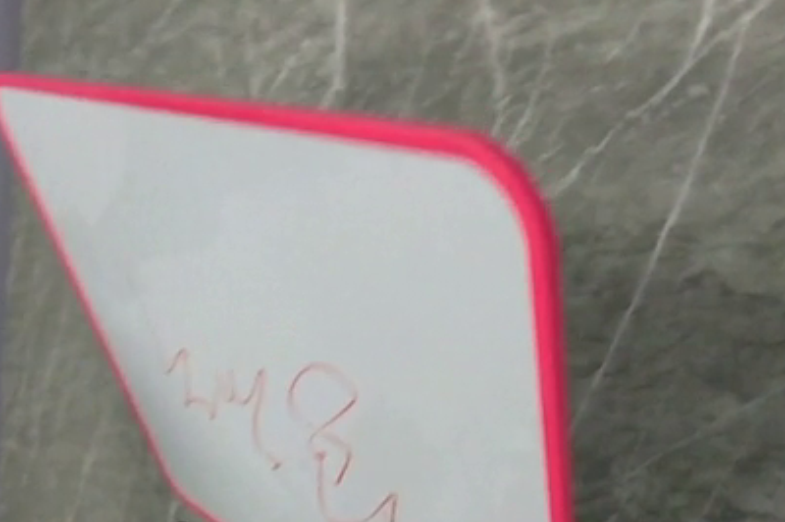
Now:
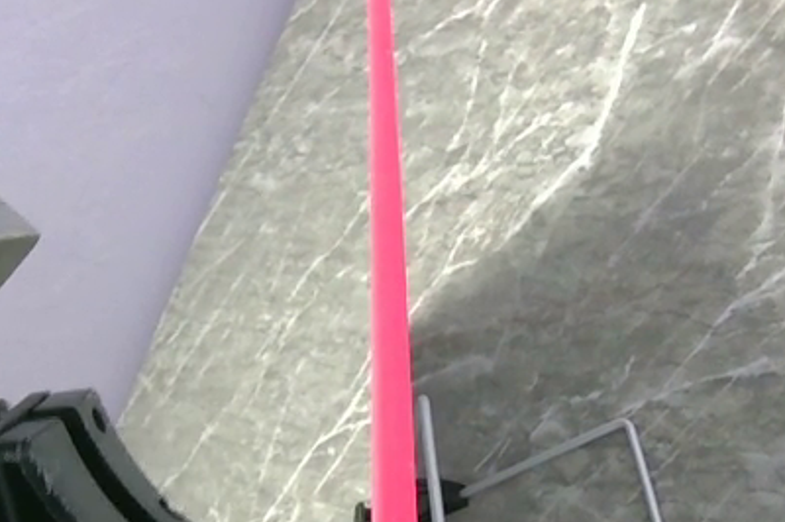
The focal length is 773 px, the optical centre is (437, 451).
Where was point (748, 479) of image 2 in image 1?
hidden
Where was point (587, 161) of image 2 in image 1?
[341, 84]
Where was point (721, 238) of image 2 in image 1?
[469, 108]
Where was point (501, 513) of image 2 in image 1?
hidden
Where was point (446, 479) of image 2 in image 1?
hidden
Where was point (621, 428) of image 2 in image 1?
hidden
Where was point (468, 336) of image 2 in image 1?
hidden
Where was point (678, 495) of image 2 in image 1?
hidden
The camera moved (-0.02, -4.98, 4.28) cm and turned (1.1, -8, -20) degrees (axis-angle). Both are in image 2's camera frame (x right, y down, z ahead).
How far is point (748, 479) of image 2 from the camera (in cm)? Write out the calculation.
Match in image 1: hidden, so can't triangulate
Depth by eye ≈ 32.8 cm
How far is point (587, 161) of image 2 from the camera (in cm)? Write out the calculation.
Match in image 1: (341, 84)
Lens distortion: small
Corrected for the turn = (341, 84) rotated by (-1.1, 8, 20) degrees = (575, 108)
Disparity in y = 108 − 161 = -53 px
Pixels from centre = 108 − 451 = -343 px
Depth = (focal length × move down − pixels from centre × move ahead) / disparity = (773 × (-4.98) − (-343) × 4.28) / (-53) = (-3849.54 − (-1468.04)) / (-53) = -2381.5 / (-53) = 44.9 cm
